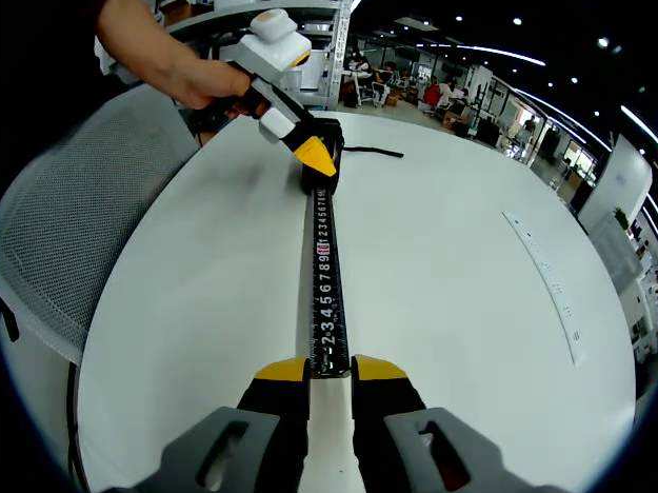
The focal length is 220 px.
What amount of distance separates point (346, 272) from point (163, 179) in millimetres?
343

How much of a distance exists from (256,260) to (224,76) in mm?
203

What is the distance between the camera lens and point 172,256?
190 mm

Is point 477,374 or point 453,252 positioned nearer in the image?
point 477,374

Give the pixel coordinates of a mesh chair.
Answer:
[56,234]

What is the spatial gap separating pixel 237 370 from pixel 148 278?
0.438ft

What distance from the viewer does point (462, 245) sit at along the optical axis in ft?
0.788

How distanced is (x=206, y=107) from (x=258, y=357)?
10.87 inches

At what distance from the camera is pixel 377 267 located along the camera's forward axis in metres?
0.207

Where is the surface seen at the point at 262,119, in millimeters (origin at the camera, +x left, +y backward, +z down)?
(69, -197, -132)

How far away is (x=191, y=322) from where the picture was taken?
0.491 ft

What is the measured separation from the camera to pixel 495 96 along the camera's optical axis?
323.8 cm

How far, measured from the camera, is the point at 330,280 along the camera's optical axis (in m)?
0.157

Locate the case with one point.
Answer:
[324, 134]

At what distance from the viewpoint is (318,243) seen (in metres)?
0.185

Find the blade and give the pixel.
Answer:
(324, 277)

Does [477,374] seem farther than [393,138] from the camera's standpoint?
No

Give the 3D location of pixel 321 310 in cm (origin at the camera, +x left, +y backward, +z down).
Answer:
(0.5, -13.9, 4.1)

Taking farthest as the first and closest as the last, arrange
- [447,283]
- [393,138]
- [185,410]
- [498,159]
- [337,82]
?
1. [337,82]
2. [498,159]
3. [393,138]
4. [447,283]
5. [185,410]

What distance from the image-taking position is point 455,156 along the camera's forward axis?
1.507ft
